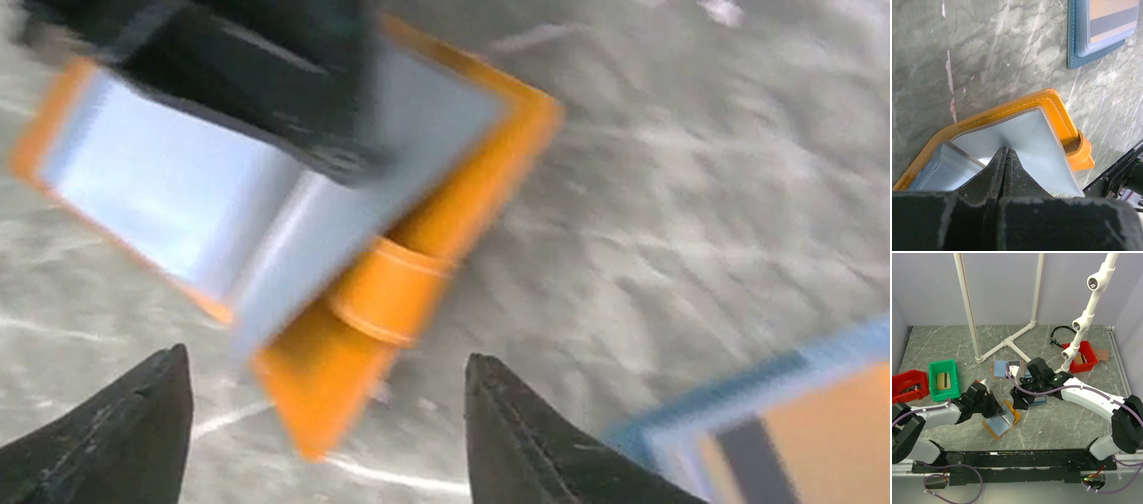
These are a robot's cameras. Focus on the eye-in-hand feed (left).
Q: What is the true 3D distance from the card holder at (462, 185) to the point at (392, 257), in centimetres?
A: 2.4
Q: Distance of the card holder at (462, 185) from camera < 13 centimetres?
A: no
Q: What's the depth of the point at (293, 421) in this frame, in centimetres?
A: 21.7
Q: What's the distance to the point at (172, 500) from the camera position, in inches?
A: 5.0
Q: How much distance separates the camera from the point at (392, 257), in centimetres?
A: 19.8
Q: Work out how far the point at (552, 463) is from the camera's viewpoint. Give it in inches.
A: 3.7
